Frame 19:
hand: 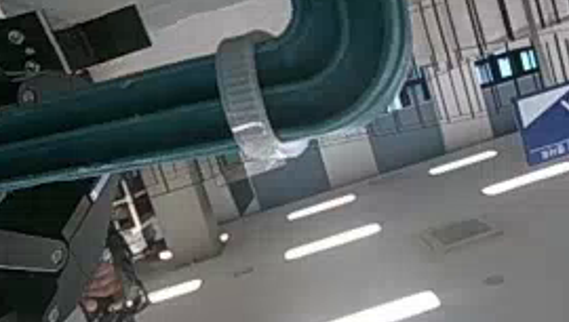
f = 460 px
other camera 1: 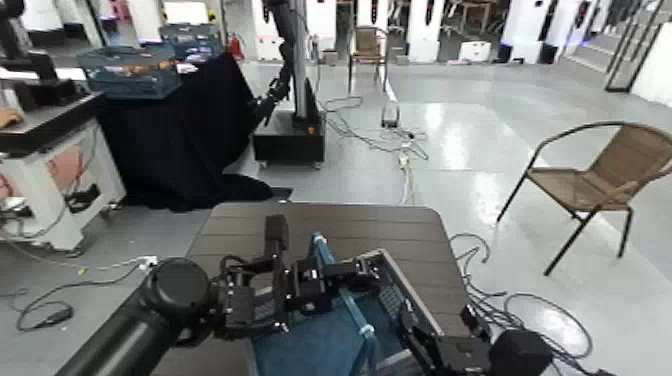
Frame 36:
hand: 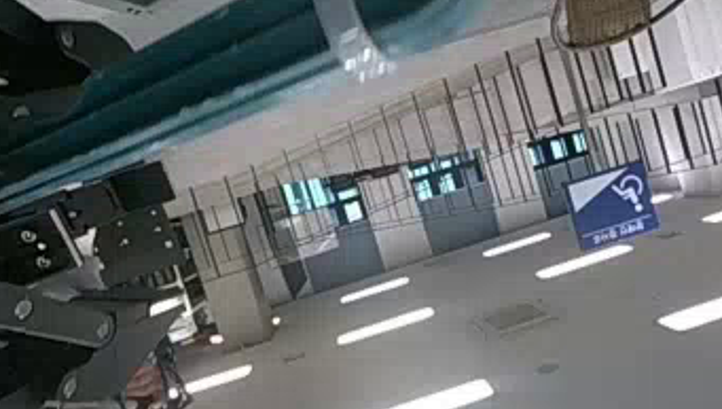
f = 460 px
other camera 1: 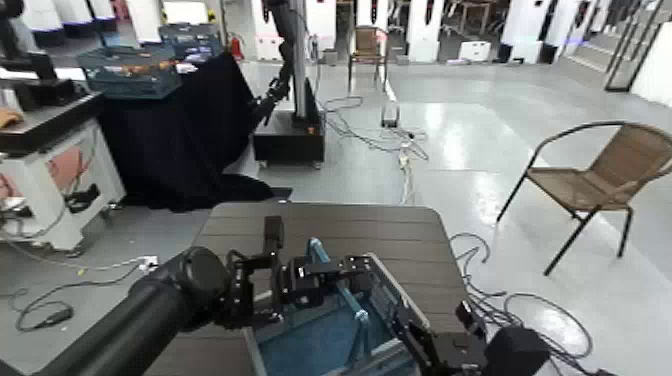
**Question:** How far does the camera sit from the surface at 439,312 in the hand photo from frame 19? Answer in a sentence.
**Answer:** The estimated depth of the surface at 439,312 in the hand photo from frame 19 from the camera is 3.21 meters.

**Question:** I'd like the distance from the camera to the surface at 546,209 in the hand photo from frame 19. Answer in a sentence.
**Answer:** The distance between the lens and the surface at 546,209 in the hand photo from frame 19 is 4.23 meters.

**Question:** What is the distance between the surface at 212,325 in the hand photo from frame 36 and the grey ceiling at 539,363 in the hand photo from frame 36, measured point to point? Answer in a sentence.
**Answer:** The Euclidean distance from the surface at 212,325 in the hand photo from frame 36 to the grey ceiling at 539,363 in the hand photo from frame 36 measures 4.96 meters.

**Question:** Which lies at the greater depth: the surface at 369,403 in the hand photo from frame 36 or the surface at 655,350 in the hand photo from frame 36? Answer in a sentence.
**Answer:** Of the surface at 369,403 in the hand photo from frame 36 and the surface at 655,350 in the hand photo from frame 36, the one sitting further away is the surface at 369,403 in the hand photo from frame 36.

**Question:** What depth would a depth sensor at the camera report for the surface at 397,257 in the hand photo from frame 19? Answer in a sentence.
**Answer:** The distance from the camera to the surface at 397,257 in the hand photo from frame 19 is 4.45 meters.

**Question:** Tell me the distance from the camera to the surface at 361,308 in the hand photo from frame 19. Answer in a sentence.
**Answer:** The depth of the surface at 361,308 in the hand photo from frame 19 is 3.73 meters.

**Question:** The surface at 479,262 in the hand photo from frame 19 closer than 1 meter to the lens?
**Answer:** no

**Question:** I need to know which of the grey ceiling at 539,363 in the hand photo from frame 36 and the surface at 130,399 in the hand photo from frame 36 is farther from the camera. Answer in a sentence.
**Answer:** Ranking the grey ceiling at 539,363 in the hand photo from frame 36 and the surface at 130,399 in the hand photo from frame 36 by depth, the farther comes out as the grey ceiling at 539,363 in the hand photo from frame 36.

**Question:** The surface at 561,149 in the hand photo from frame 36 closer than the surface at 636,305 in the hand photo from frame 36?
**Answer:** no

